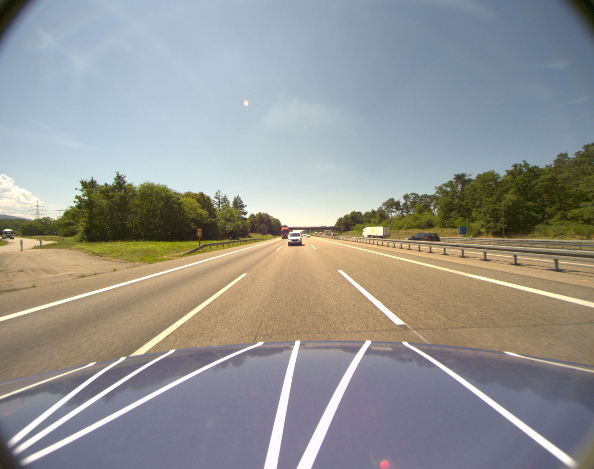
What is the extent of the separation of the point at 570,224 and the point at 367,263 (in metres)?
55.7

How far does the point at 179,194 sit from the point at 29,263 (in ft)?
95.8

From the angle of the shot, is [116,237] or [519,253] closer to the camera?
[519,253]

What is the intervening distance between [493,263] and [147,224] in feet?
144

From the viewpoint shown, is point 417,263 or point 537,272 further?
point 417,263

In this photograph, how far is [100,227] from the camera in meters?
31.4

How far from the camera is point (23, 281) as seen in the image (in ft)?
28.0

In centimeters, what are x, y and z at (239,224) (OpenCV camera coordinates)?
(-1354, -273, 4777)

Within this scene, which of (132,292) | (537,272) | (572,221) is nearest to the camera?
(132,292)

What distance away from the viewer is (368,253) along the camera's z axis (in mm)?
14540

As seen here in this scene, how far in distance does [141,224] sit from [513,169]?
3170 inches

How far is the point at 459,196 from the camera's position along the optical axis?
6603 cm

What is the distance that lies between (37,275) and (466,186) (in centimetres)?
8732

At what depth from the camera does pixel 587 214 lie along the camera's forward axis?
3660cm

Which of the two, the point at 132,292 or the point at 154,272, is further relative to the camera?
the point at 154,272

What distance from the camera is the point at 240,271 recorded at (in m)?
9.57

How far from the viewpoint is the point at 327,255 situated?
48.4ft

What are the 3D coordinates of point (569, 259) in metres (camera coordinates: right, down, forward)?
(8.35, 0.69, 6.41)

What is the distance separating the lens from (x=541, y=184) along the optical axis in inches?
1669

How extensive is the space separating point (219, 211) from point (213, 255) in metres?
34.9

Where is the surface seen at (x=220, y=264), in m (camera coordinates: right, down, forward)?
(-4.46, 1.61, 11.94)

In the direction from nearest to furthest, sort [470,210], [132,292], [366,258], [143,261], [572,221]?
[132,292] < [366,258] < [143,261] < [572,221] < [470,210]

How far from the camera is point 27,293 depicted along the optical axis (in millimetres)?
6779
